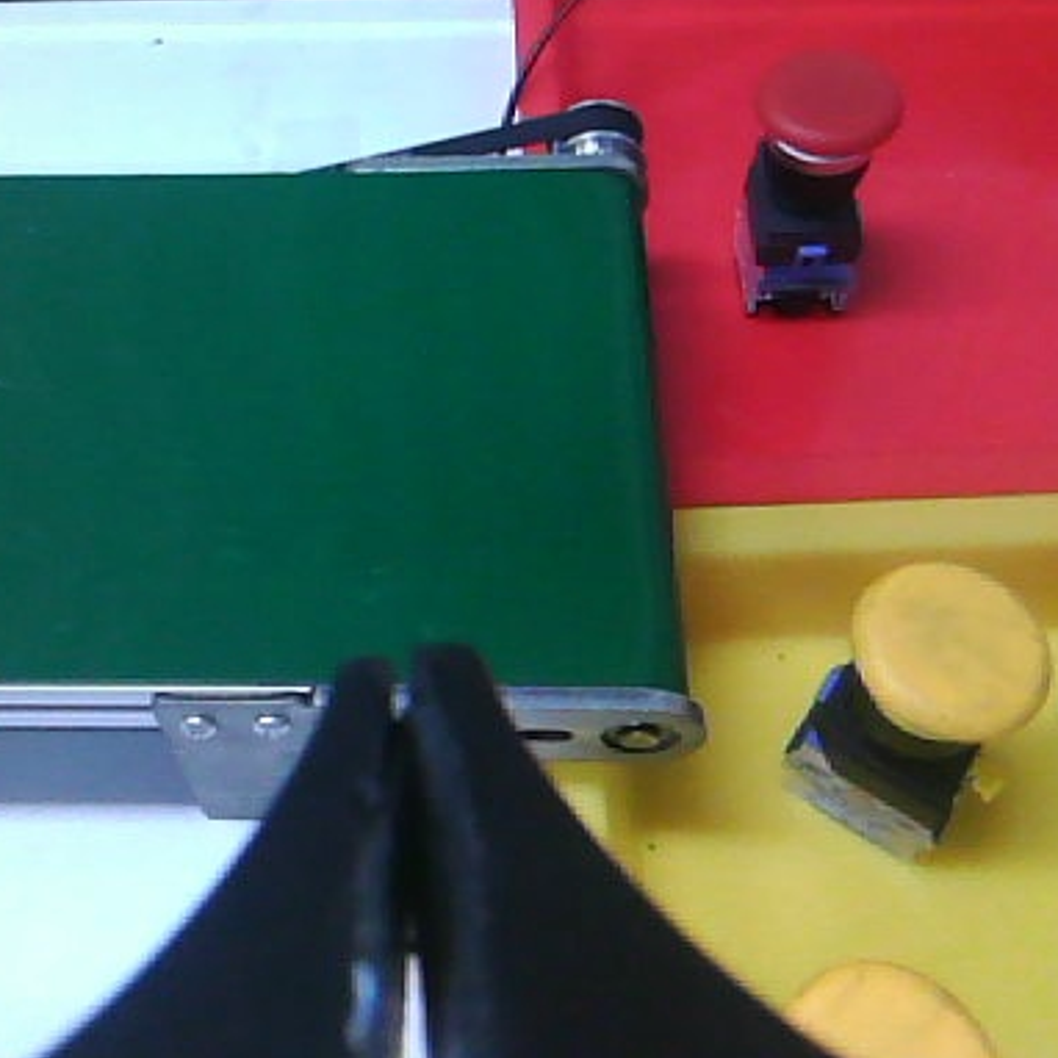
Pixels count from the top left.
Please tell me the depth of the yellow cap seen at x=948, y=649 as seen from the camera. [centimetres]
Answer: 26.7 cm.
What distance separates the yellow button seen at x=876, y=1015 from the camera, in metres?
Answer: 0.232 m.
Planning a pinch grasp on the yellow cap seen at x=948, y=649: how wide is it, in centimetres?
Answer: 3.6 cm.
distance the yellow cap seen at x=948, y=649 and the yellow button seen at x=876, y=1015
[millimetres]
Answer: 70 mm.
